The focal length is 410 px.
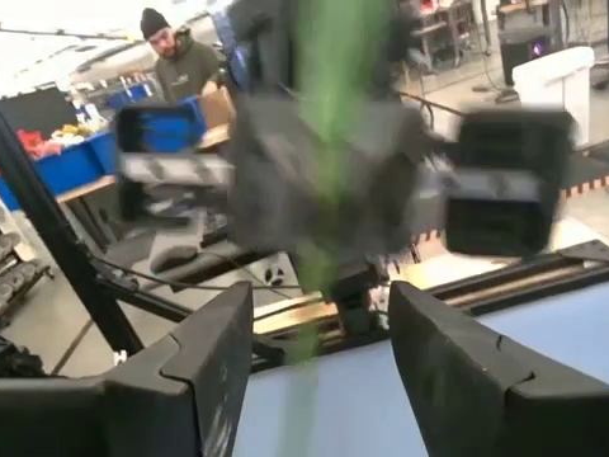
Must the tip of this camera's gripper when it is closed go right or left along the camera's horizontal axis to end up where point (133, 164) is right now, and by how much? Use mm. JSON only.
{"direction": "left", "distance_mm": 81}

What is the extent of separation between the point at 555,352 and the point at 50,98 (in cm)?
413.9

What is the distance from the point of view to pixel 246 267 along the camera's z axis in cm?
98.3

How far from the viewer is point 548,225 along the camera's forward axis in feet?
0.555

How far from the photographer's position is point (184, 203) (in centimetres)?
19.4

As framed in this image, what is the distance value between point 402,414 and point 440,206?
0.405 meters

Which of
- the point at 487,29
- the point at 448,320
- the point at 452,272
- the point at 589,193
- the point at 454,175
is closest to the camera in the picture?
the point at 448,320

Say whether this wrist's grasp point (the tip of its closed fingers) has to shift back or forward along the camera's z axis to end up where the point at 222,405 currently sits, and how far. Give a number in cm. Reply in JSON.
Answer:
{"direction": "back", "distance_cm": 3.6}

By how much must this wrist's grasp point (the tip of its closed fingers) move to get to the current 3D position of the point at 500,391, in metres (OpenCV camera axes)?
(0.024, 0.004, -0.049)

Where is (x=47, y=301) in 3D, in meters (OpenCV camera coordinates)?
(-2.422, 0.687, 3.709)

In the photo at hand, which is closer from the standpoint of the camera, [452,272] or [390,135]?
[390,135]

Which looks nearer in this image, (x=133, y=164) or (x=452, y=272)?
(x=133, y=164)

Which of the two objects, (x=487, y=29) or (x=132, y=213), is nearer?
(x=132, y=213)

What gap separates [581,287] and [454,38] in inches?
196.18

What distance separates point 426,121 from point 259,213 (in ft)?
0.240

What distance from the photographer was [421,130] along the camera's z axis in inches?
6.12

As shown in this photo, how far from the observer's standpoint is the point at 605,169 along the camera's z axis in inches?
103.59

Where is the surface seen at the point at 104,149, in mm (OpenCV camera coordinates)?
(-1098, -435, 2192)

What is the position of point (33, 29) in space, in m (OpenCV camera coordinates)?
(-2.521, -1.847, 3.662)

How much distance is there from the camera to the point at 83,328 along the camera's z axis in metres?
2.991

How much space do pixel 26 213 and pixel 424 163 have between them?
0.555 metres

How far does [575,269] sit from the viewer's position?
2.056 feet

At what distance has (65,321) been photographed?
3.172m

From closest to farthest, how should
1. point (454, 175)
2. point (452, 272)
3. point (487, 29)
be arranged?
point (454, 175) < point (452, 272) < point (487, 29)

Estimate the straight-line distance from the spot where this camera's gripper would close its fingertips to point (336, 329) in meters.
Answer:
0.572

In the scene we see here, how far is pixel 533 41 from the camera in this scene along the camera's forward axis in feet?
13.114

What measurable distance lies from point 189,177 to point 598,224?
2.513 m
